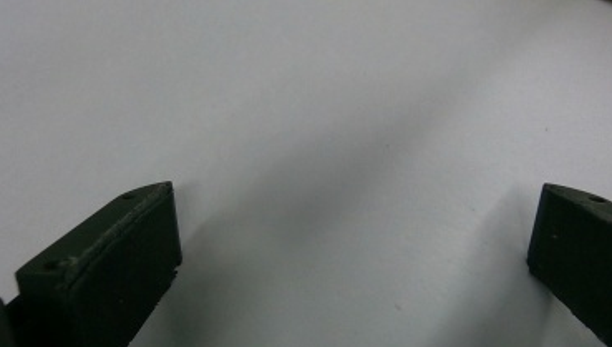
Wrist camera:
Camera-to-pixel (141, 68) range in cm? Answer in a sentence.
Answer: It's roughly 13.4 cm from the lens.
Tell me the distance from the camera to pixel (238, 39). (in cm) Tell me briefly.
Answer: Roughly 13.8 cm.
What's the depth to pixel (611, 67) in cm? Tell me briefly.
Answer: Roughly 12.5 cm.
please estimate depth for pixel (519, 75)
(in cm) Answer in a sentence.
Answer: It's roughly 12.5 cm from the lens.
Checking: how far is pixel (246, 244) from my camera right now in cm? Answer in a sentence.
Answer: It's about 10.5 cm away.
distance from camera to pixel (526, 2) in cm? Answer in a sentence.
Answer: I'd say 13.9 cm.
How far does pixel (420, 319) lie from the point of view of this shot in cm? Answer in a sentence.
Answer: I'd say 9.5 cm.
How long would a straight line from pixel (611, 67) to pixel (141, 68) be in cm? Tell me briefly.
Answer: approx 17.2 cm
